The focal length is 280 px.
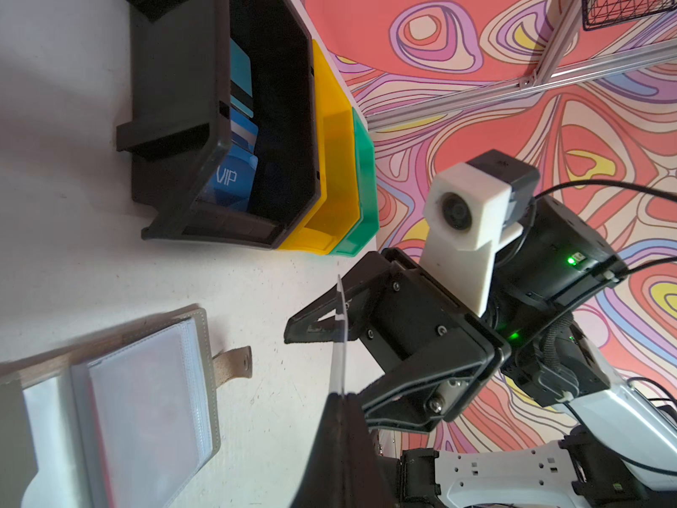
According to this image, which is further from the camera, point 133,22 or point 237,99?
point 237,99

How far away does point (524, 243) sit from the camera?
7.91 inches

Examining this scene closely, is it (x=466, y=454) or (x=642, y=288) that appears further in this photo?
(x=642, y=288)

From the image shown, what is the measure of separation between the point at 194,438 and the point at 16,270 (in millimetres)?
137

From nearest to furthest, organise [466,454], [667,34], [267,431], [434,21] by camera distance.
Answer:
[267,431] < [466,454] < [434,21] < [667,34]

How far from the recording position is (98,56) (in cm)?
15.9

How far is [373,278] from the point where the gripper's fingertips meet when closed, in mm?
96

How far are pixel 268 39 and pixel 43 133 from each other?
183mm

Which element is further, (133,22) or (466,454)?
(466,454)

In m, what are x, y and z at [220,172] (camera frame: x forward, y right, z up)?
(0.219, -0.091, 0.059)

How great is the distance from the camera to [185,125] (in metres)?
0.141

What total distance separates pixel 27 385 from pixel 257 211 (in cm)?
17.2

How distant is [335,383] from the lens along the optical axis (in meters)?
0.102

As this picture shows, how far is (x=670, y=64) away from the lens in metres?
0.646

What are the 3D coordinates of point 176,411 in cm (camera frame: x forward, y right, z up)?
(18.3, -10.3, -9.3)

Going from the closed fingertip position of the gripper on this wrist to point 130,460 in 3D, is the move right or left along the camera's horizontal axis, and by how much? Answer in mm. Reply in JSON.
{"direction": "left", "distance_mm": 111}

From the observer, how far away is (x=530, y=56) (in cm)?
66.2

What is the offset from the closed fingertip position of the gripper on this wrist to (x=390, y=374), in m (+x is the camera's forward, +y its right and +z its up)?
(0.044, 0.026, -0.005)

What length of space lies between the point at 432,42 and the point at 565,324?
0.595m

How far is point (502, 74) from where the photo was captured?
71.4 centimetres

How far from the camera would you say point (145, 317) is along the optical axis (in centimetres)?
17.7

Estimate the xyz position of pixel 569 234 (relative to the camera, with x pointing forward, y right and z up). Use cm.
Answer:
(18.3, 14.9, 1.2)

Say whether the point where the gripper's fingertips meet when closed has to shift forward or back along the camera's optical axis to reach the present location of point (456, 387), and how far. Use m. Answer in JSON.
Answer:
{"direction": "forward", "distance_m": 0.061}

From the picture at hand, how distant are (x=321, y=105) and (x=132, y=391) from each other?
317 millimetres

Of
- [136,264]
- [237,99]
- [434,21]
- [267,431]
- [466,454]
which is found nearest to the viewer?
[136,264]

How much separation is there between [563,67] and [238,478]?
98.7 cm

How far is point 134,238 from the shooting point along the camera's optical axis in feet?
0.566
